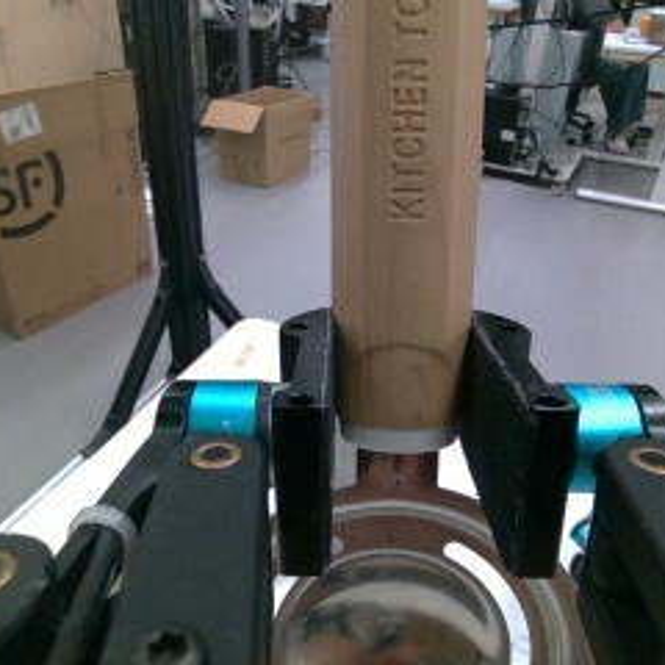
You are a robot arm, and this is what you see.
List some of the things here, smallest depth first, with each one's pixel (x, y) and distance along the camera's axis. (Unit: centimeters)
black metal stand: [159, 51], 118.9 cm
wooden cabinet: [48, 40], 272.7 cm
small cardboard box: [261, 134], 273.2 cm
black computer tower: [502, 137], 309.7 cm

